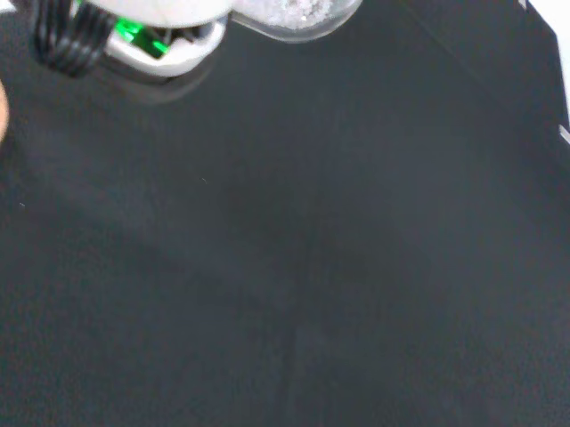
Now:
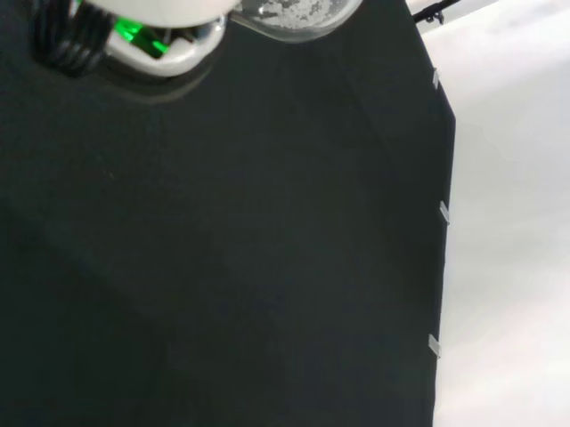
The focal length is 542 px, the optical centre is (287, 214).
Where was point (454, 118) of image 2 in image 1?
[553, 32]
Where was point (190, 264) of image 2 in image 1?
[297, 247]
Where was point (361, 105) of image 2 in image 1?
[443, 48]
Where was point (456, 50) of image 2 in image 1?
out of view
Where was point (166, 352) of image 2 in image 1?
[294, 334]
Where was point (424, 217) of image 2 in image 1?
[544, 148]
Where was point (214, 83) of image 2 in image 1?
[281, 68]
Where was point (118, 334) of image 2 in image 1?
[245, 325]
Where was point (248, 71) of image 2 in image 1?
[313, 48]
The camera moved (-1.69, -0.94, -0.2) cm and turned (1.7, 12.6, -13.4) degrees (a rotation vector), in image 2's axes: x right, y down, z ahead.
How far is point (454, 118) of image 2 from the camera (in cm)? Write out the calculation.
In image 1: (553, 32)
Lens distortion: small
Without the rotation = (553, 32) rotated by (-1.7, -12.6, 13.4) degrees = (446, 111)
Disparity in x = 446 − 454 = -8 px, too small to triangulate
Estimated depth ≈ 109.9 cm
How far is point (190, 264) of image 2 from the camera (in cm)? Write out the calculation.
In image 1: (297, 247)
Lens distortion: small
Without the rotation = (297, 247) rotated by (-1.7, -12.6, 13.4) degrees = (167, 251)
Disparity in x = 167 − 190 = -23 px
Pixels from centre = 167 − 287 = -120 px
Depth = (focal length × move right − pixels from centre × move ahead) ÷ disparity = (542 × (-1.69) − (-120) × (-0.2)) ÷ (-23) = (-915.98 − 24) ÷ (-23) = -939.98 ÷ (-23) = 40.9 cm
